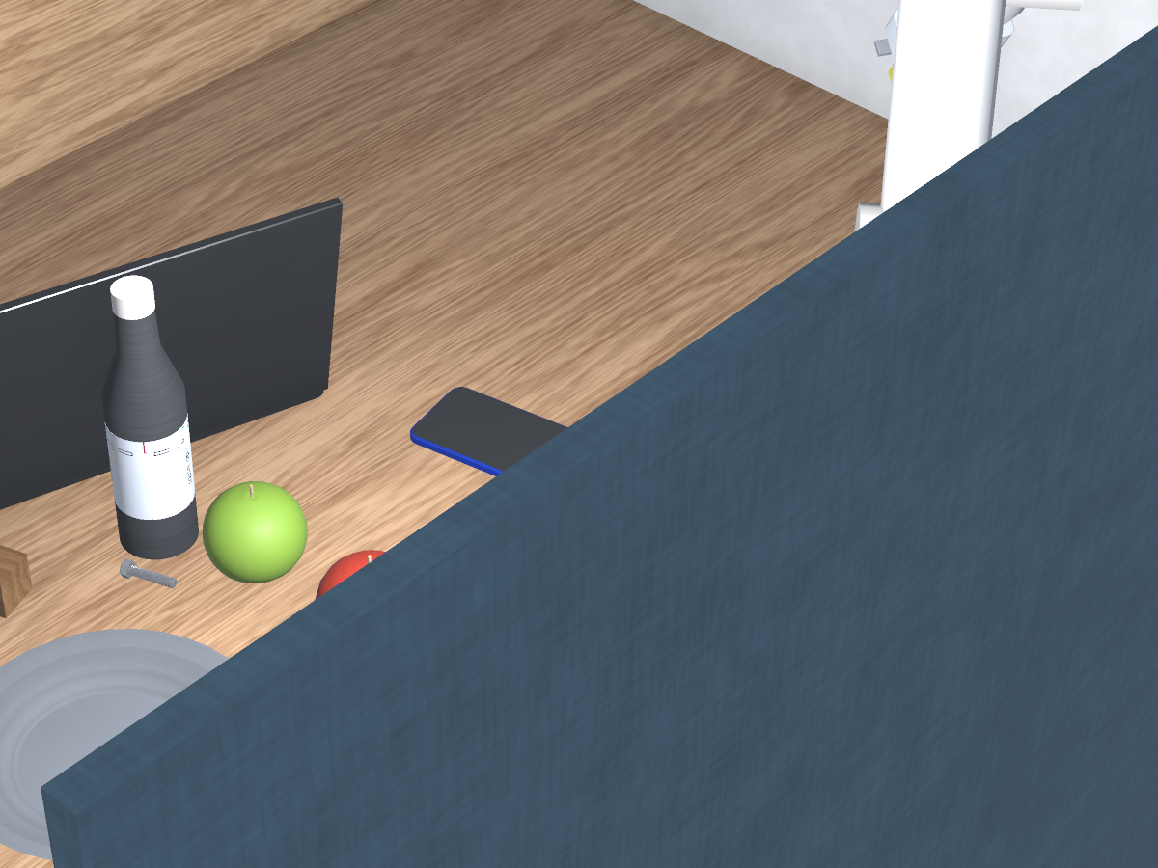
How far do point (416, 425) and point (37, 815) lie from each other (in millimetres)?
478

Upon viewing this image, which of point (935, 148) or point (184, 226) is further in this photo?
point (184, 226)

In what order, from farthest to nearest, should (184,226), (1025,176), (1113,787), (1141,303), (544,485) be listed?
(184,226) → (1113,787) → (1141,303) → (1025,176) → (544,485)

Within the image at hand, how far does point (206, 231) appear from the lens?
2.247m

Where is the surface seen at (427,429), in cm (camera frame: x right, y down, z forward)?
(-12.1, -0.3, 202.8)

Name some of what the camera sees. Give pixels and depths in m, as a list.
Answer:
- bolt (146, 574): 1.890 m
- bottle (148, 431): 1.837 m

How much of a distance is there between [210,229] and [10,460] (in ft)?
1.321

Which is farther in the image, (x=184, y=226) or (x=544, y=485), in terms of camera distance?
(x=184, y=226)

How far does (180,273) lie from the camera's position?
186.7cm

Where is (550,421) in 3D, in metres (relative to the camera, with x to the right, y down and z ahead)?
(-0.023, -0.010, 2.039)

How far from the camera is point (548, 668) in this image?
114.7 centimetres

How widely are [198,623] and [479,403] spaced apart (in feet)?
1.051

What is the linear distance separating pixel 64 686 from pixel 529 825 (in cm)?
68.8

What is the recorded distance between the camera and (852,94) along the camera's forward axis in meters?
2.430

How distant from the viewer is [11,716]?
177.3 centimetres

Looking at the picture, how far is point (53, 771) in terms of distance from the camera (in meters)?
1.743

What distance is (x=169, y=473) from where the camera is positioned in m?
1.868

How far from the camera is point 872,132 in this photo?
2.395 metres
